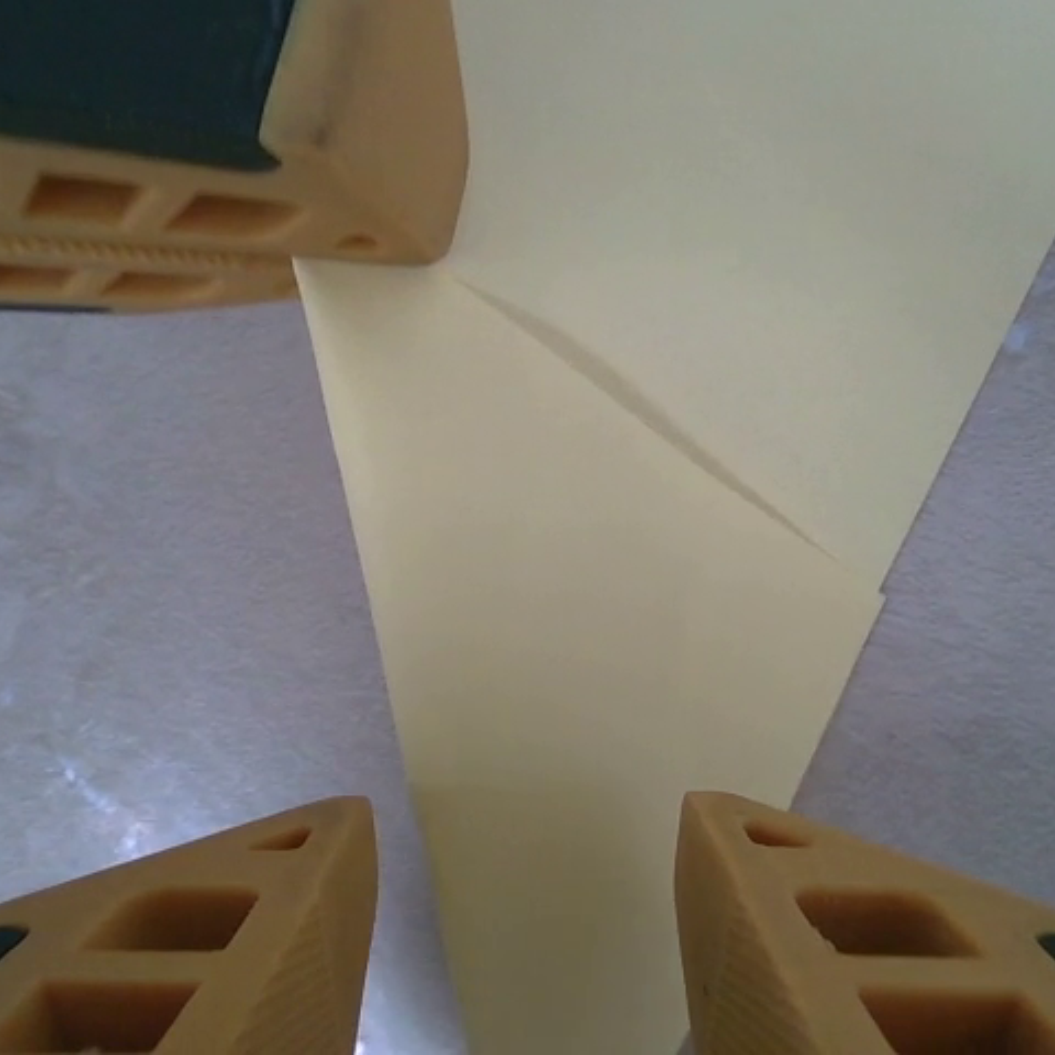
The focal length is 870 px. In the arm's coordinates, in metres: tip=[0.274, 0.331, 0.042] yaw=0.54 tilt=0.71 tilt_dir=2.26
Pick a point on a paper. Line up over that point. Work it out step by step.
Paper: pixel (607, 636)
Going straight down, the gripper lands at: (554, 812)
Error right in the image: about 0.009 m
Error up in the image: about 0.024 m
Image right, in the arm's axes = (cos(yaw), sin(yaw)) = (cos(0.54), sin(0.54)) = (0.858, 0.514)
Image up, in the arm's axes = (-sin(yaw), cos(yaw)) = (-0.514, 0.858)
Move = error right * image right + error up * image up = 0.009 * (0.858, 0.514) + 0.024 * (-0.514, 0.858) = (-0.005, 0.025) m
Goal = tip + move = (0.274, 0.331) + (-0.005, 0.025) = (0.269, 0.356) m
Distance to move = sqrt((-0.005)^2 + 0.025^2) = 0.025 m
Lined up already (within 0.02 m)? 0.025 >= 0.02, so no
